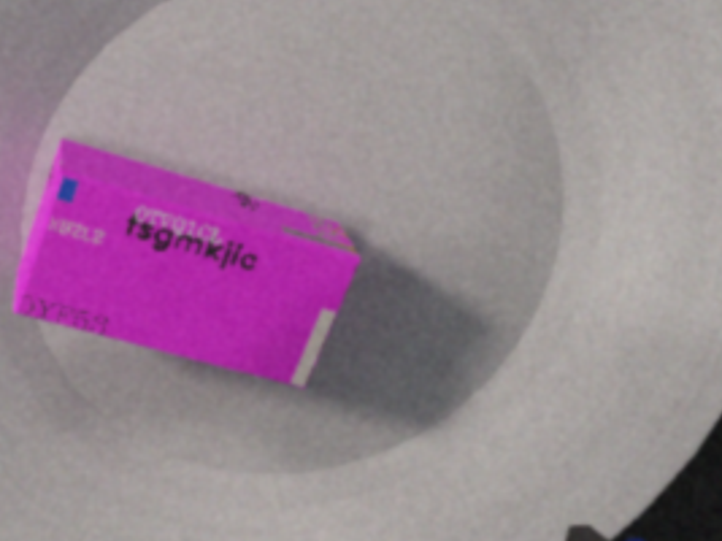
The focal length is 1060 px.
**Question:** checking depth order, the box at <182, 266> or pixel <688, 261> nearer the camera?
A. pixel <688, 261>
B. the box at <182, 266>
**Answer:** B.

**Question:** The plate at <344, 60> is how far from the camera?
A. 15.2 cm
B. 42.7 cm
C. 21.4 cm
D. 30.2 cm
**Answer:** C.

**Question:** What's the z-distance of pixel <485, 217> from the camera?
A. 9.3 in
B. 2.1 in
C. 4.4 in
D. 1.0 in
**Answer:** A.

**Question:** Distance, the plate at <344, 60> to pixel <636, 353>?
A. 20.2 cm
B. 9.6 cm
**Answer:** B.

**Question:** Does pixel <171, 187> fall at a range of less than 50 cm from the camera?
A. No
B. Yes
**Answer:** B.

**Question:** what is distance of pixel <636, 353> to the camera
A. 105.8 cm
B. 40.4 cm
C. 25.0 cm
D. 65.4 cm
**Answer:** C.

